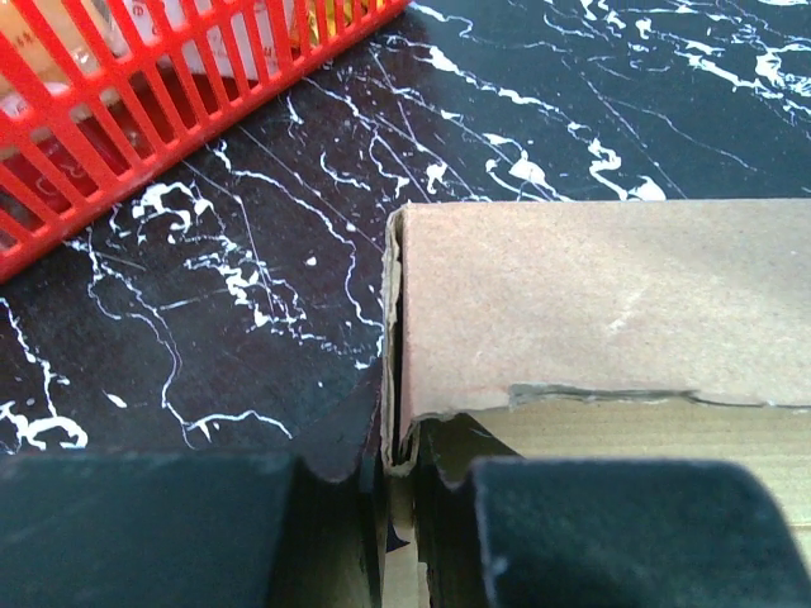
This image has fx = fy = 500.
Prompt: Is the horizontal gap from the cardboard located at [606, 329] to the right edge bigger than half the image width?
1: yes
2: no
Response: 2

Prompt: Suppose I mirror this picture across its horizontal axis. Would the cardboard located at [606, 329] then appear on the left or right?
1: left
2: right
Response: 2

